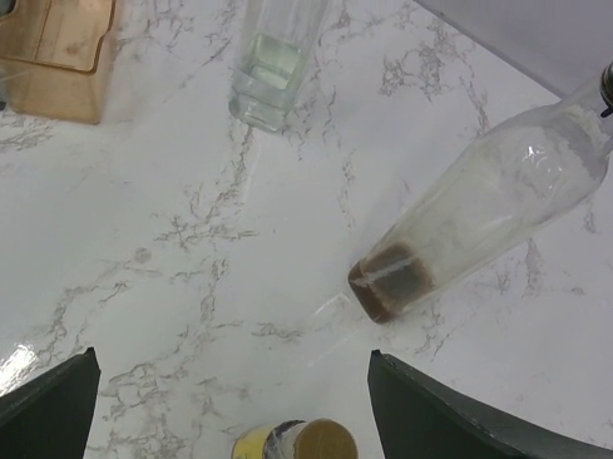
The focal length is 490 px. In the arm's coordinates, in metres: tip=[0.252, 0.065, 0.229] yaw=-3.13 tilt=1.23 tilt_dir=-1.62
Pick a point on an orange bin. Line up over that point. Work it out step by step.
Orange bin: pixel (52, 47)
Going straight down, the gripper lands at: (187, 436)
Gap right in the image ≈ -0.132 m
Gap up in the image ≈ 0.339 m
Image right, in the arm's axes = (cos(yaw), sin(yaw)) = (cos(-3.13), sin(-3.13)) = (-1.000, -0.012)
Image up, in the arm's axes = (-sin(yaw), cos(yaw)) = (0.012, -1.000)
Move = gap right × image right + gap up × image up = -0.132 × (-1.000, -0.012) + 0.339 × (0.012, -1.000) = (0.136, -0.337) m
Target = tip + move = (0.252, 0.065) + (0.136, -0.337) = (0.388, -0.272) m
Length of the move = √(0.136² + (-0.337)²) = 0.363 m
Lined up before the move (within 0.02 m)? 0.363 ≥ 0.02, so no
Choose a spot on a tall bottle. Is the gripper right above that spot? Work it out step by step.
Tall bottle: pixel (538, 163)
Going straight down, the gripper lands at: (187, 436)
Gap right in the image ≈ 0.146 m
Gap up in the image ≈ 0.103 m
Image right, in the arm's axes = (cos(yaw), sin(yaw)) = (cos(-3.13), sin(-3.13)) = (-1.000, -0.012)
Image up, in the arm's axes = (-sin(yaw), cos(yaw)) = (0.012, -1.000)
Move = gap right × image right + gap up × image up = 0.146 × (-1.000, -0.012) + 0.103 × (0.012, -1.000) = (-0.145, -0.105) m
Target = tip + move = (0.252, 0.065) + (-0.145, -0.105) = (0.107, -0.040) m
Length of the move = √((-0.145)² + (-0.105)²) = 0.179 m
Lined up (within 0.02 m)? 0.179 ≥ 0.02, so no
